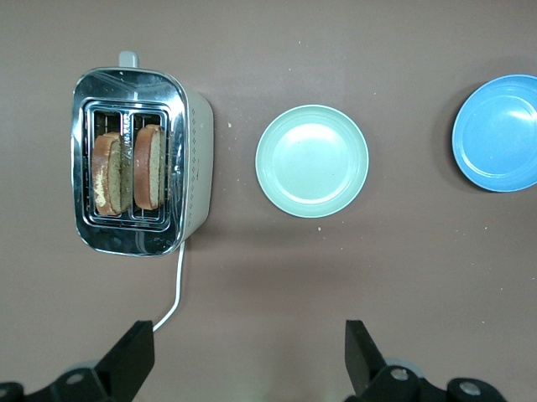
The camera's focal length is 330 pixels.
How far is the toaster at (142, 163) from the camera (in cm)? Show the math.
True size ~ 24.3 cm
Opposite edges: (142, 69), (142, 255)
Size in the image = 255 - 69 = 186 px
Distance = focal length * true size / size in the image = 330 * 24.3 / 186 = 43.1 cm
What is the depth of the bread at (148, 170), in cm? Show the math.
True size ~ 10.3 cm
Opposite edges: (148, 208), (150, 125)
Size in the image = sqrt((150 - 148)**2 + (208 - 125)**2) = 83 px
Distance = focal length * true size / size in the image = 330 * 10.3 / 83 = 41.0 cm
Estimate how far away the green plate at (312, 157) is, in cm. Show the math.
True size ~ 19.8 cm
Opposite edges: (312, 105), (312, 217)
Size in the image = 217 - 105 = 112 px
Distance = focal length * true size / size in the image = 330 * 19.8 / 112 = 58.3 cm
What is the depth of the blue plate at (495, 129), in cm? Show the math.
True size ~ 19.1 cm
Opposite edges: (494, 79), (494, 191)
Size in the image = 191 - 79 = 112 px
Distance = focal length * true size / size in the image = 330 * 19.1 / 112 = 56.3 cm
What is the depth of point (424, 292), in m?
0.631
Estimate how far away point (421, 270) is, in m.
0.624
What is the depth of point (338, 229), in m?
0.615
